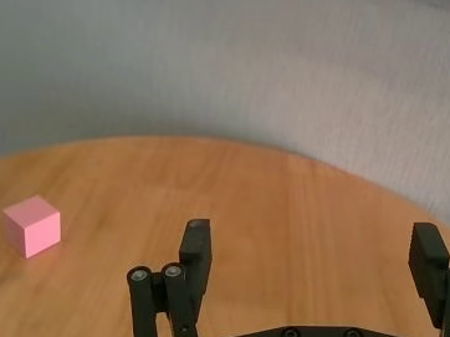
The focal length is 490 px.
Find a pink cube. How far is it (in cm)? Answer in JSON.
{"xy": [32, 224], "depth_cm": 37.0}
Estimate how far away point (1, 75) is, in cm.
85.4
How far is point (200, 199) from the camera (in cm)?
48.3
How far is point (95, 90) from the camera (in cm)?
75.1
